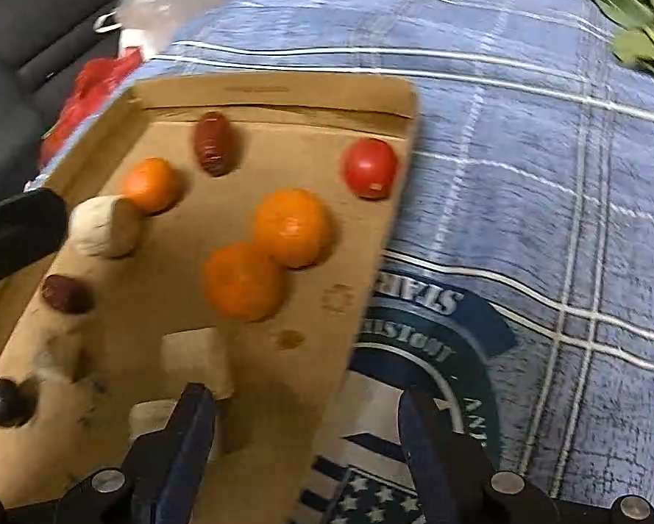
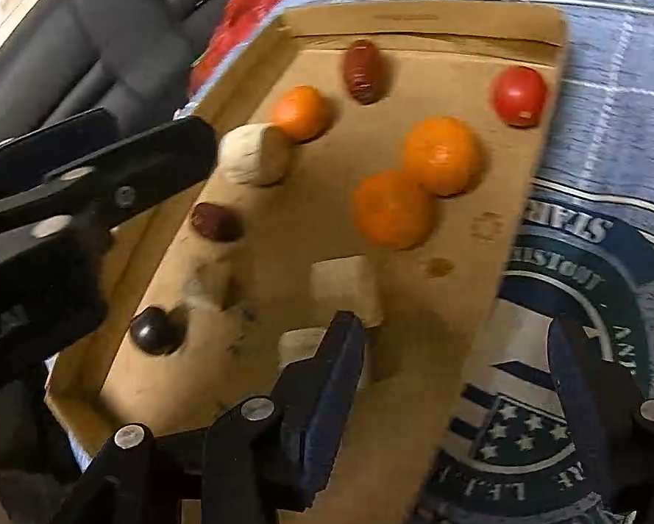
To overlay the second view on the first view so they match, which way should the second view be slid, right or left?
Left
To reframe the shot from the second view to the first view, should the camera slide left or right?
Right
